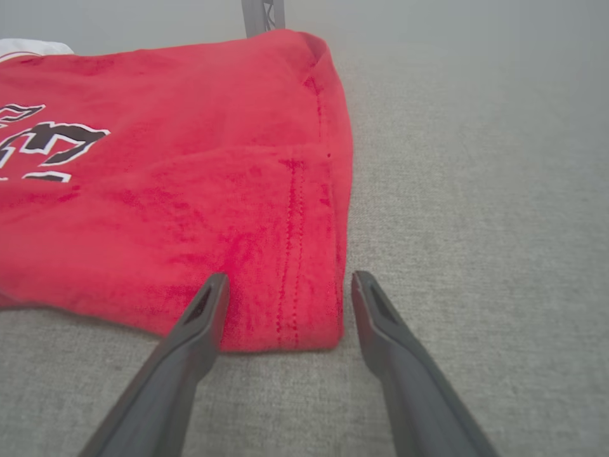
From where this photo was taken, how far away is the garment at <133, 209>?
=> 12.8 cm
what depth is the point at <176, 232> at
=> 12.1 cm
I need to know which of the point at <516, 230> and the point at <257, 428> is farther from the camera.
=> The point at <516, 230>
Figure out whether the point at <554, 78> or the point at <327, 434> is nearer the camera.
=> The point at <327, 434>
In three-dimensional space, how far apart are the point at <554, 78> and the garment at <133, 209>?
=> 27.2 cm
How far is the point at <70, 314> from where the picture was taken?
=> 10.8 cm
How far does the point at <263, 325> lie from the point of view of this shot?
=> 9.9 cm
